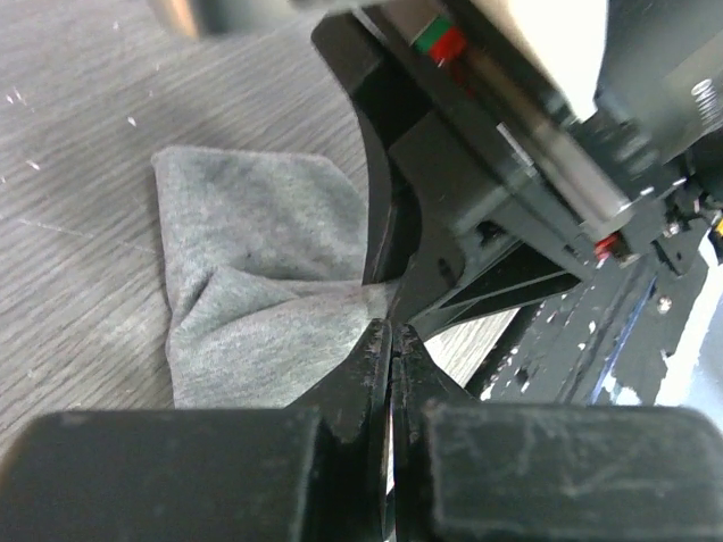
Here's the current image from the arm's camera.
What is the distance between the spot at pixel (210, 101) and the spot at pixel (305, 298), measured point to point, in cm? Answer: 8.6 cm
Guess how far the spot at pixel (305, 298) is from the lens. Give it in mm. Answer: 185 mm
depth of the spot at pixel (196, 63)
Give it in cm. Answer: 19.7 cm
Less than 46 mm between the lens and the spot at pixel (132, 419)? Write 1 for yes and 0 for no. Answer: 1
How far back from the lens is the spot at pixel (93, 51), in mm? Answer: 179 mm
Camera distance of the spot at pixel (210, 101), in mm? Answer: 197 mm
